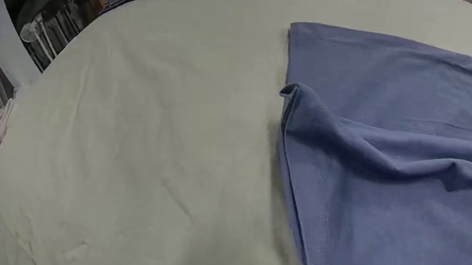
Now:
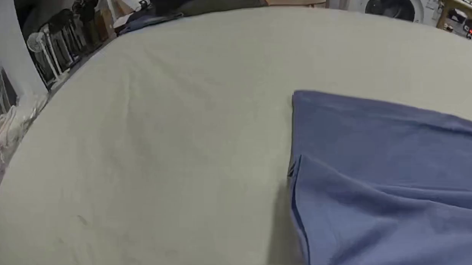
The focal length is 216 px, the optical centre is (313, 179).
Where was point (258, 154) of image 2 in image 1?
[220, 179]
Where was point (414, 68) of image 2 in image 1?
[447, 42]
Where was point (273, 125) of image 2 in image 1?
[247, 126]
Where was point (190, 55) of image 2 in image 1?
[159, 29]
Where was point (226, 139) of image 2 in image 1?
[177, 153]
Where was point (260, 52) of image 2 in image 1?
[244, 16]
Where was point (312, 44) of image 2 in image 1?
[315, 5]
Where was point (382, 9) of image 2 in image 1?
out of view
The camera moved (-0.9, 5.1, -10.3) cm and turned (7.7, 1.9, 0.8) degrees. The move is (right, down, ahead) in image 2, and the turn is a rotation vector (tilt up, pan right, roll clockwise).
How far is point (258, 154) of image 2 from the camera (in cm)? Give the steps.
In image 1: (220, 179)
Lens distortion: too large to triangulate
Depth by eye ≈ 25.3 cm
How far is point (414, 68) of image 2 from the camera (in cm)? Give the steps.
In image 1: (447, 42)
Lens distortion: too large to triangulate
Depth by eye ≈ 43.8 cm
